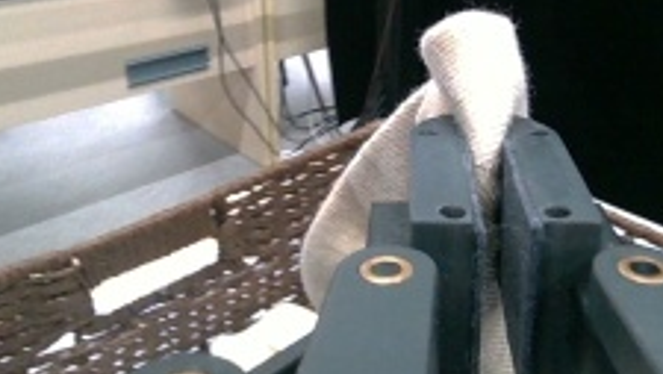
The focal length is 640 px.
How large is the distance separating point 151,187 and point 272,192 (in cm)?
151.4

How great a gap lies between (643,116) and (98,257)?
4.106ft

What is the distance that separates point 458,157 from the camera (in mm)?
94

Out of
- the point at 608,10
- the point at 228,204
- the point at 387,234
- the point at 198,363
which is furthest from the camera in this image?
the point at 608,10

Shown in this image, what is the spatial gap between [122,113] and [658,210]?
1766mm

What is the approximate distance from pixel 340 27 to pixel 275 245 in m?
1.339

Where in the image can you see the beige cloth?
(469,75)

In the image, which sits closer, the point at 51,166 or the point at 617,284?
the point at 617,284

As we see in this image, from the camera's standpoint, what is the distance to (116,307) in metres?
0.393

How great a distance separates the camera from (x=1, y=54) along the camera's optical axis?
55.69 inches

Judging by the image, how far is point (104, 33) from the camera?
1.521 metres

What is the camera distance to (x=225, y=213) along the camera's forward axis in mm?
414

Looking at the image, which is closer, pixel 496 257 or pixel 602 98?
pixel 496 257

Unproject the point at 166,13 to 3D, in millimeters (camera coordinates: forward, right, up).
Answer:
(1585, -396, 424)

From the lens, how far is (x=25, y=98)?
148.5cm

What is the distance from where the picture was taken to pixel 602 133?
1.410 meters

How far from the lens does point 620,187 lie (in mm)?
1418

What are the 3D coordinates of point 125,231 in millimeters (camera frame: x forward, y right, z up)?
(376, -113, -24)
